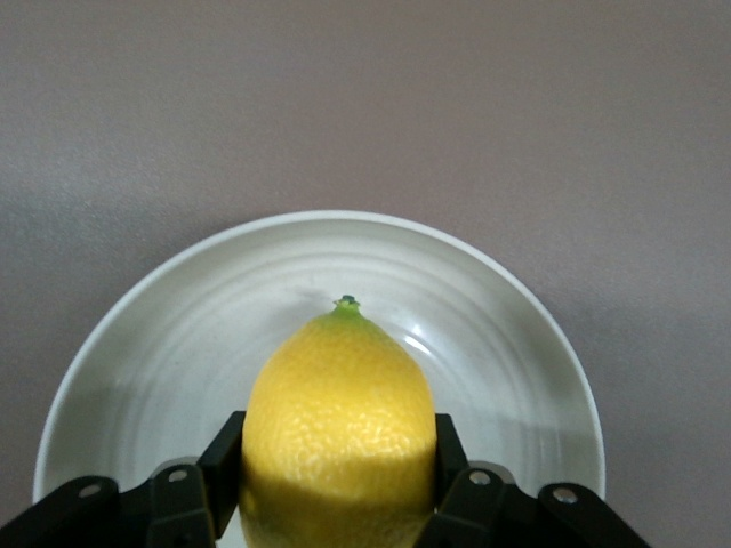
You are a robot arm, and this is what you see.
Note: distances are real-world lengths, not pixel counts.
[INFO] direct distance pixel [560, 48]–pixel [384, 120]: 3.2 inches
[INFO] the plate seen at [170, 341] z distance from camera: 6.2 inches
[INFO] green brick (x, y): Green brick not visible
[INFO] pixel [315, 446]-pixel [257, 118] closer to camera: Pixel [315, 446]
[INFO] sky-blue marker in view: Nope
